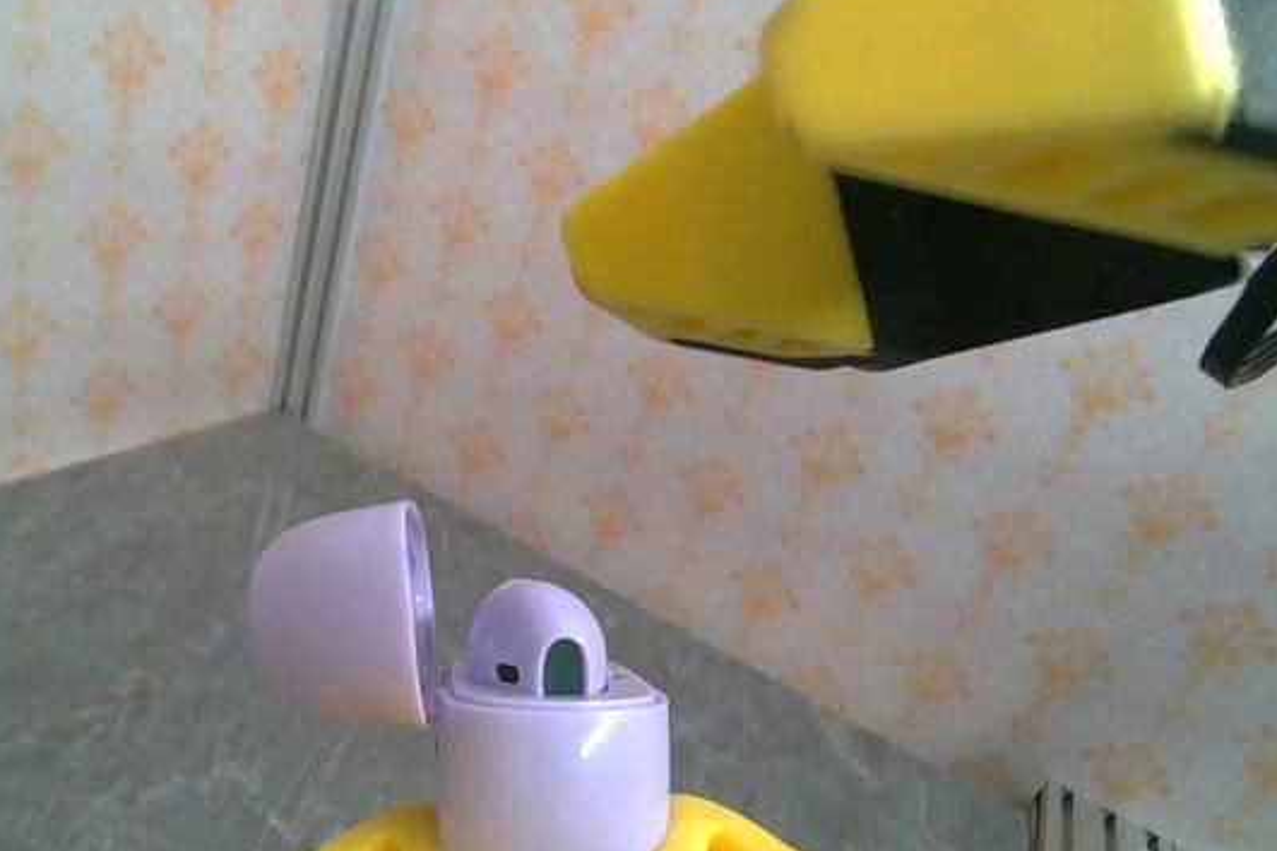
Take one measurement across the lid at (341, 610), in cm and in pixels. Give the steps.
True span ≈ 1.8 cm
Edge pixels: (341, 513), (341, 719)
Span in pixels = 719 − 513 = 206 px
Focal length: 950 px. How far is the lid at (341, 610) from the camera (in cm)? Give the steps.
Distance from the camera = focal length × true span / span in pixels = 950 × 1.8 / 206 = 8.3 cm
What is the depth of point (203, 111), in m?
0.70
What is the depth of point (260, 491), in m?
0.75
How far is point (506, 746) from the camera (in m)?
0.07
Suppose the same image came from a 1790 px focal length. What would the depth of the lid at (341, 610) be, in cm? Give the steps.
Distance from the camera = focal length × true span / span in pixels = 1790 × 1.8 / 206 = 15.6 cm
